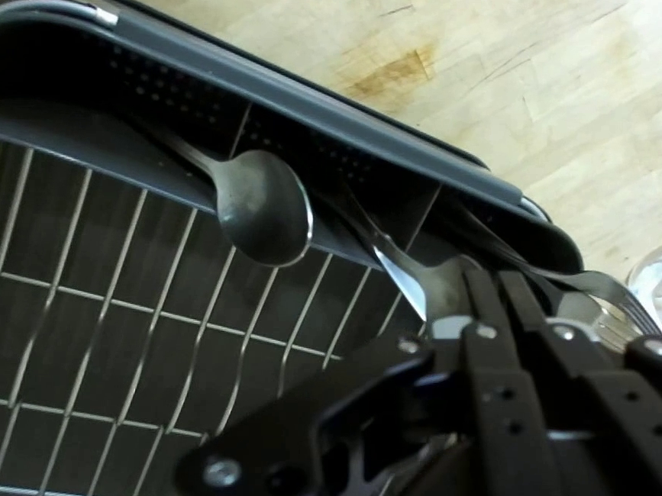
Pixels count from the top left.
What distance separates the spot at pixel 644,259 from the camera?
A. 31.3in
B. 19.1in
B.
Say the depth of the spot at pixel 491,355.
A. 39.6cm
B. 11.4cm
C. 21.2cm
B.
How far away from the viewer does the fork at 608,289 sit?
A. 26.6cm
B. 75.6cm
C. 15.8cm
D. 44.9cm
A.
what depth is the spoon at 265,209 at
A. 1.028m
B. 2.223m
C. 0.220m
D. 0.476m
C.
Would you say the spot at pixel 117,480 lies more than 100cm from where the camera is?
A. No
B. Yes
A.
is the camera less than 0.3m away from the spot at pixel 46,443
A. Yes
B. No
B.
